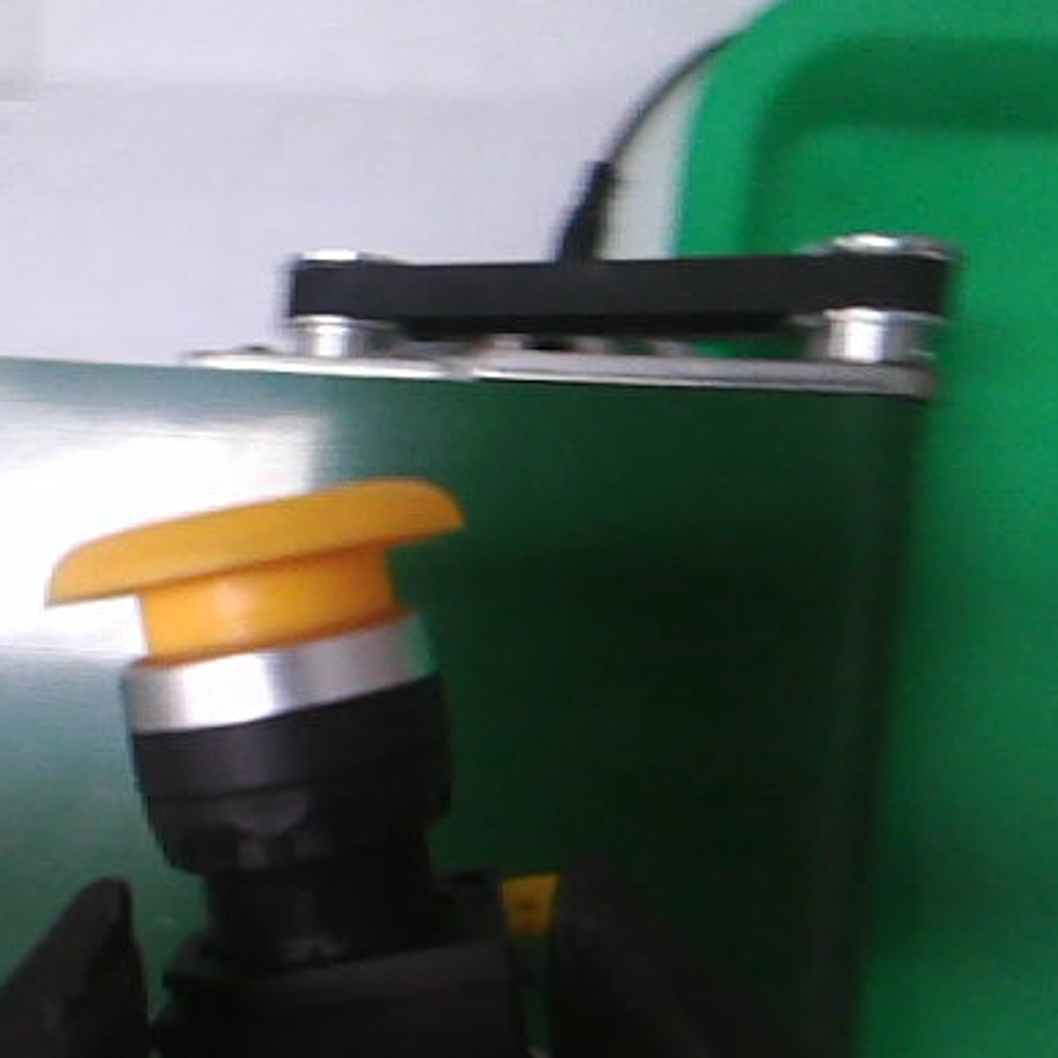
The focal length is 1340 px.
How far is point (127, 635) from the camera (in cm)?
23.9
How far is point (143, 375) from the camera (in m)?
0.24
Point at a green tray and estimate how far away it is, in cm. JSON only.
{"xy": [1032, 124], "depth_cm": 29.2}
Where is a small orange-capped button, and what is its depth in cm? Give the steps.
Location: (282, 572)
Endpoints: (244, 507), (272, 647)
Apparent span = √((272 − 244)² + (647 − 507)²) = 143 px
Actual span ≈ 1.2 cm
Distance = focal length × actual span ÷ apparent span = 1340 × 1.2 ÷ 143 = 11.2 cm
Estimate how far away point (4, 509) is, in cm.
24.0
